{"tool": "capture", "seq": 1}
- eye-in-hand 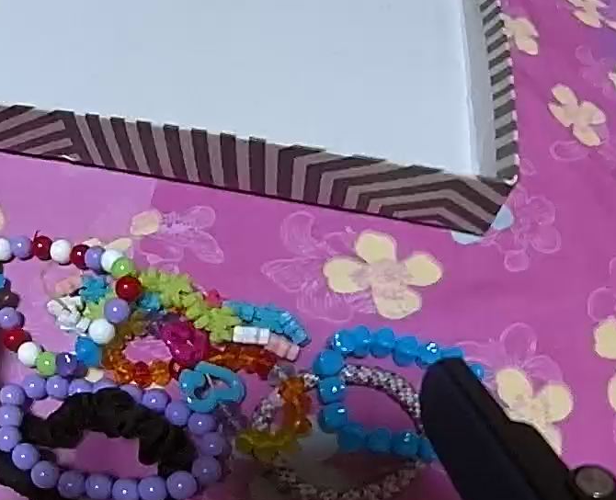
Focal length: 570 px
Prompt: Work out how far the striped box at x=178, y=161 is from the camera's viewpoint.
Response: around 22.1 centimetres

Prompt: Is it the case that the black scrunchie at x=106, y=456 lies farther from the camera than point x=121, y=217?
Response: no

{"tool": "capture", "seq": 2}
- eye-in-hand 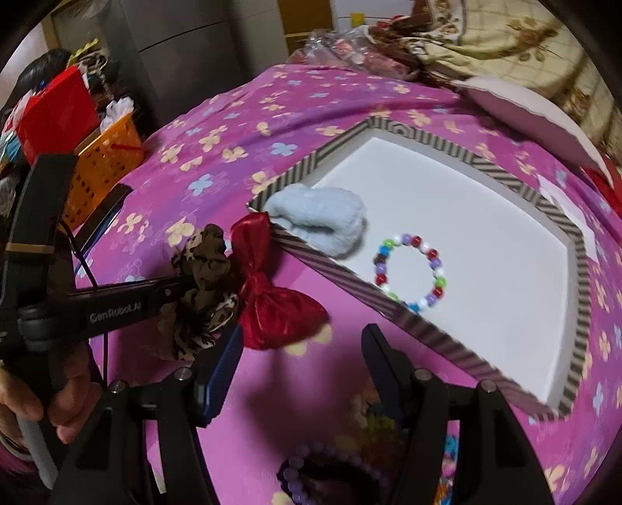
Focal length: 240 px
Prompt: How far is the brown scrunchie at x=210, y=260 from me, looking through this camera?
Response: around 15.4 centimetres

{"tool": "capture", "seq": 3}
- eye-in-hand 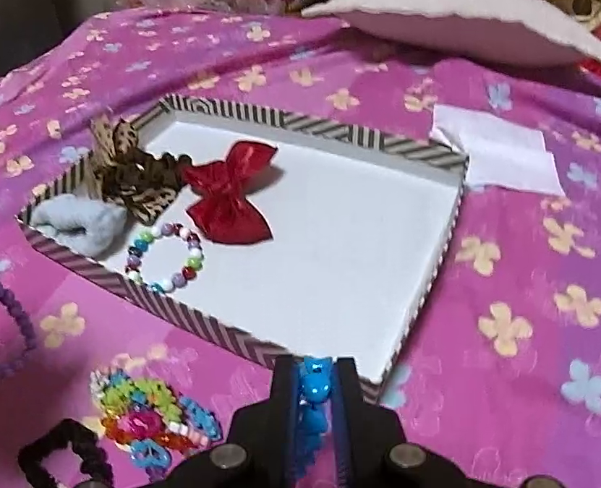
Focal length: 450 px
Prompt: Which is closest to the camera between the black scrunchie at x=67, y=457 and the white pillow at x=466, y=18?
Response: the black scrunchie

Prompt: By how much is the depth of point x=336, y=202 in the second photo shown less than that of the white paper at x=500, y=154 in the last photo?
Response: 22.2 centimetres

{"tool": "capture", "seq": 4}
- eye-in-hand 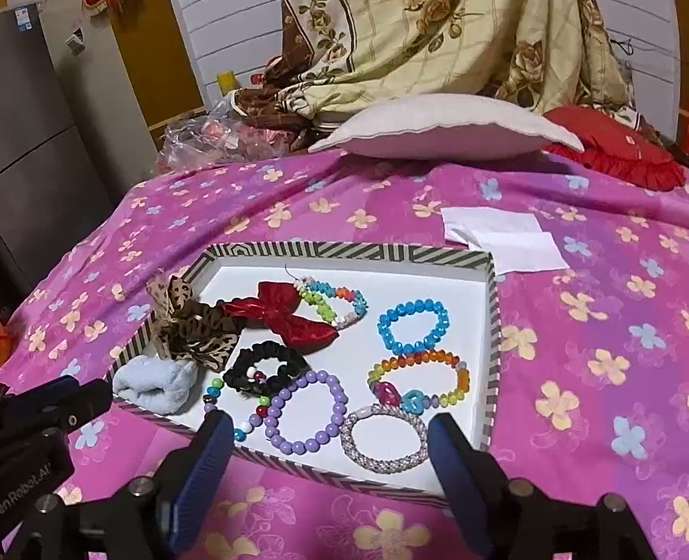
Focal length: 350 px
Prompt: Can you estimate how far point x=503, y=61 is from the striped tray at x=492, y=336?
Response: around 87.0 centimetres

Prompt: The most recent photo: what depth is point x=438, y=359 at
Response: around 26.8 centimetres

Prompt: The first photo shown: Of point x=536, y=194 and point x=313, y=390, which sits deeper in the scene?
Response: point x=536, y=194

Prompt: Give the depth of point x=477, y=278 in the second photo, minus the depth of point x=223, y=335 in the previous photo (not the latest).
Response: -9.1 centimetres

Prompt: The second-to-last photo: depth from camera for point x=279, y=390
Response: around 10.4 centimetres

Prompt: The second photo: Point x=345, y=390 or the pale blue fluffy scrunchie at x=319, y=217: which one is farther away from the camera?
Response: the pale blue fluffy scrunchie at x=319, y=217

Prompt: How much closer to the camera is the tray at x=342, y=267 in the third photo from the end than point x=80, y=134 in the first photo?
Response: 6.3 centimetres

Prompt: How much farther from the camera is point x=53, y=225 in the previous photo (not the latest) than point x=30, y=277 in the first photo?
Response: 11.7 centimetres

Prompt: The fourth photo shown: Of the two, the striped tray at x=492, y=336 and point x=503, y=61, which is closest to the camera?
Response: the striped tray at x=492, y=336

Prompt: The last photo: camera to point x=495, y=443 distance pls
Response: around 20.4 centimetres

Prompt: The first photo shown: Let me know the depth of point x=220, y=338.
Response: around 19.3 centimetres

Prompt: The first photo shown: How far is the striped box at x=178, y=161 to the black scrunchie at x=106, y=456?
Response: around 11.8 centimetres

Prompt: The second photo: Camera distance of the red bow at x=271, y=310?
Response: around 16.6 centimetres

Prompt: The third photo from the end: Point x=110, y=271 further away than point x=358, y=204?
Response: yes

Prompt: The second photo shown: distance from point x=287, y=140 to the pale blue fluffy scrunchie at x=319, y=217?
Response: around 21.4 centimetres

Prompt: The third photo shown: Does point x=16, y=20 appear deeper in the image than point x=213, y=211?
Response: yes

